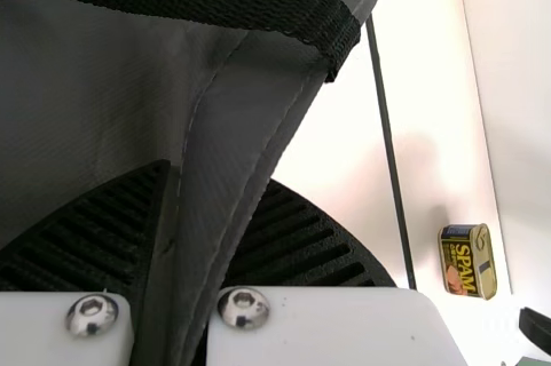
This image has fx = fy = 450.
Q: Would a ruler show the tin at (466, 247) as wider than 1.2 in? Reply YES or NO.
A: YES.
